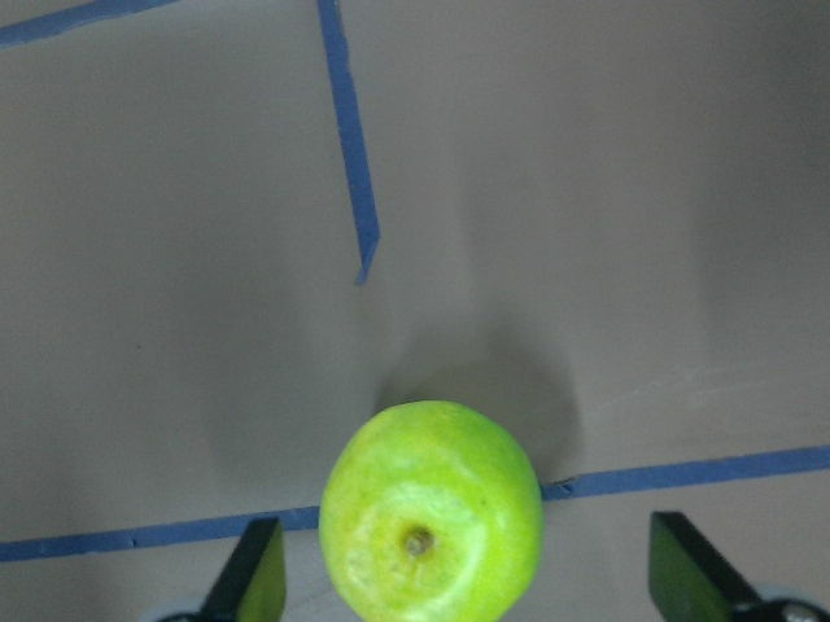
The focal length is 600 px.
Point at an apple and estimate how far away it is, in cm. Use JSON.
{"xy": [431, 508], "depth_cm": 19.4}
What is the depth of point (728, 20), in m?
0.226
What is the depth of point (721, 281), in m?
0.234
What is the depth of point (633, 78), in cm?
23.2
